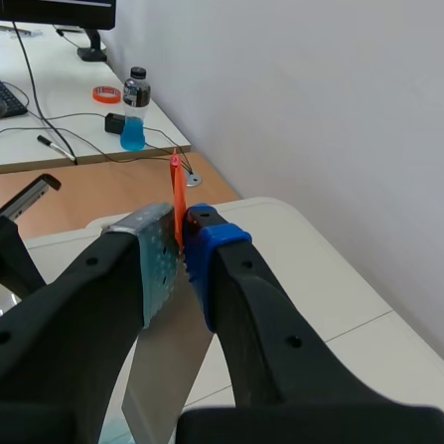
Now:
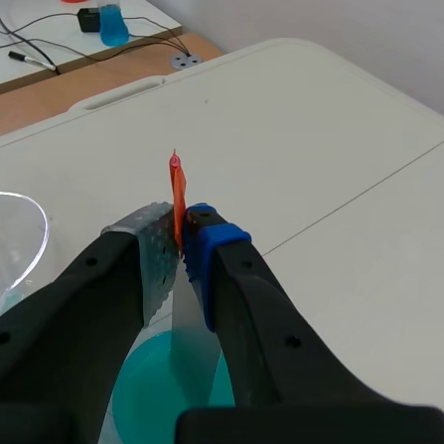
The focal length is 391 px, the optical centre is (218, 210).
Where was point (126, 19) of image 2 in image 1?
[145, 129]
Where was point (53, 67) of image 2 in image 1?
[73, 157]
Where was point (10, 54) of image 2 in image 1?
[39, 137]
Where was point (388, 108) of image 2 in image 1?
[340, 279]
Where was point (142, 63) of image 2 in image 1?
[150, 171]
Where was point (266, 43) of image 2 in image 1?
[257, 200]
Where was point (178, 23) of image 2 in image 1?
[188, 142]
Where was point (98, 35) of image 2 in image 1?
[119, 137]
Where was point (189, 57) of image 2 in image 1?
[191, 174]
